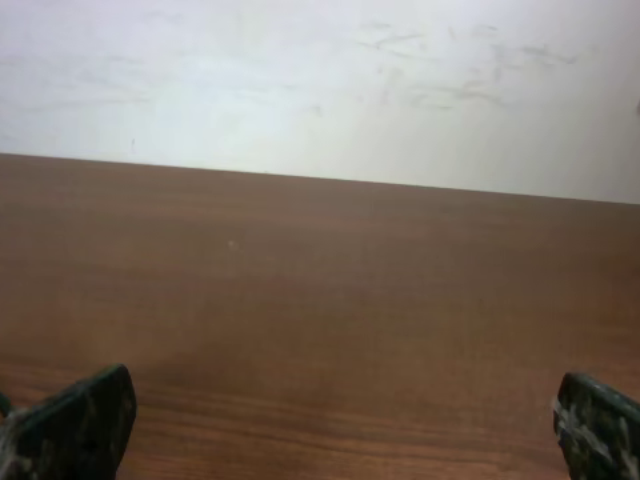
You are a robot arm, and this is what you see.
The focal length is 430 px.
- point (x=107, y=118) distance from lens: 0.623 meters
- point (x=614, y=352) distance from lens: 0.337 meters
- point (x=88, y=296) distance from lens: 0.388 meters
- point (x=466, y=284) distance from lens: 0.413 meters
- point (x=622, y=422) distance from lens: 0.071 meters
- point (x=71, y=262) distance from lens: 0.434 meters
